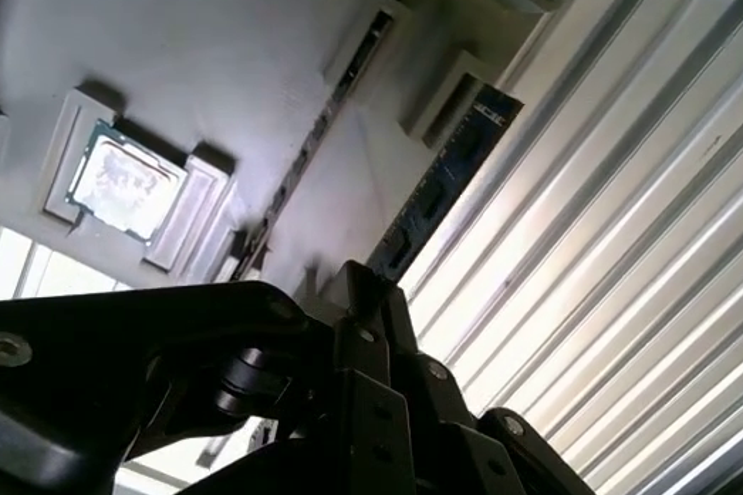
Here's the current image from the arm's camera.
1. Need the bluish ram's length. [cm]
Approx. 5.4 cm
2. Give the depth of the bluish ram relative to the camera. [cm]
Approx. 13.7 cm
